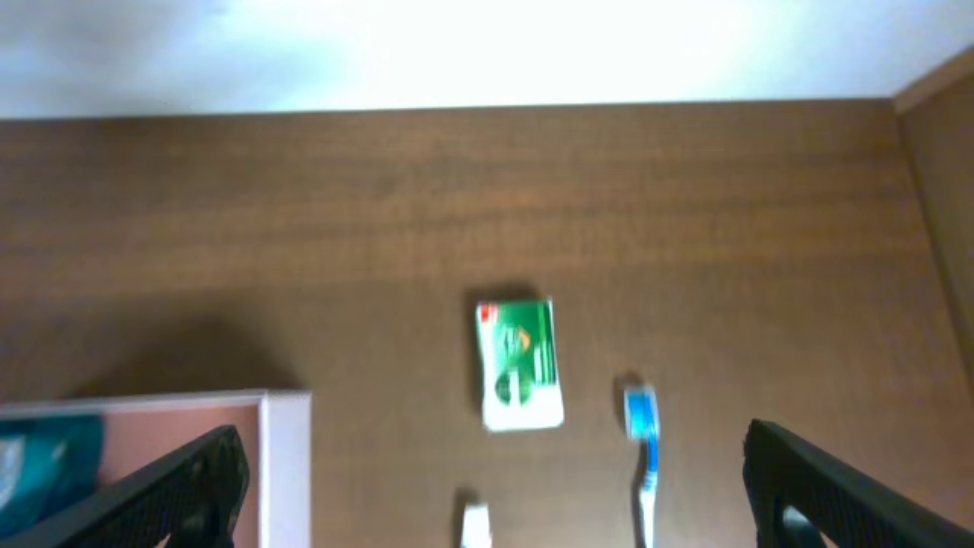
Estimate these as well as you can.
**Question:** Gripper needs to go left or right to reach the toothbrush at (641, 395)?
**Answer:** Right.

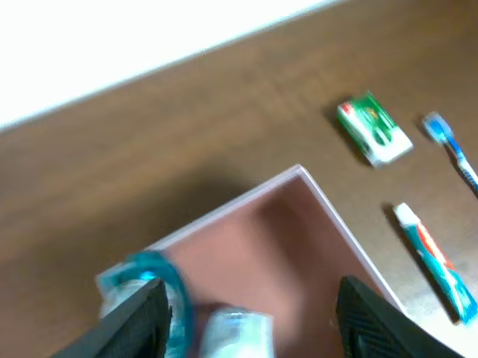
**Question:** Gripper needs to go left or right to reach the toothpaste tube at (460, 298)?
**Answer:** Right.

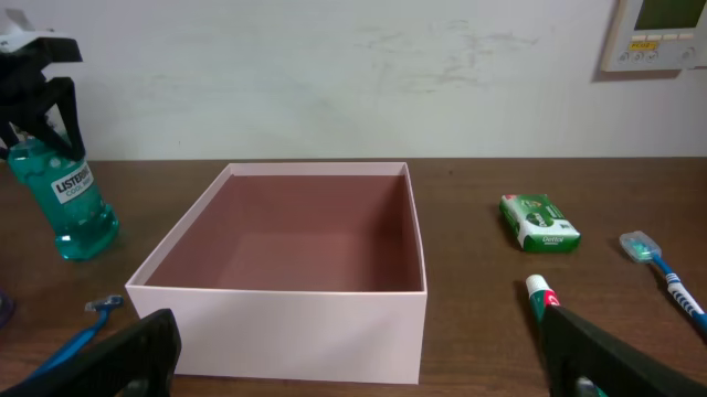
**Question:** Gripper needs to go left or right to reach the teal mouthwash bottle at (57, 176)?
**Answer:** Left.

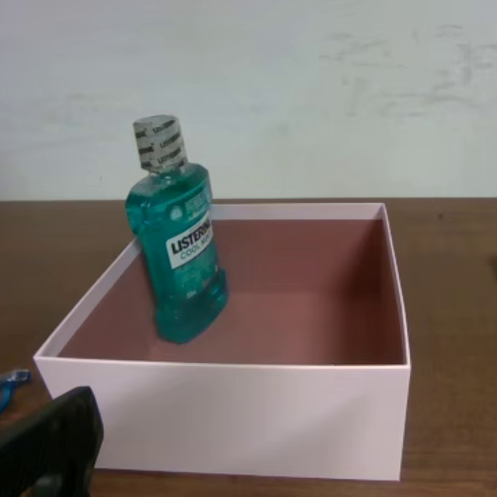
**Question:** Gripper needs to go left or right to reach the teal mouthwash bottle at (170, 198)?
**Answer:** Left.

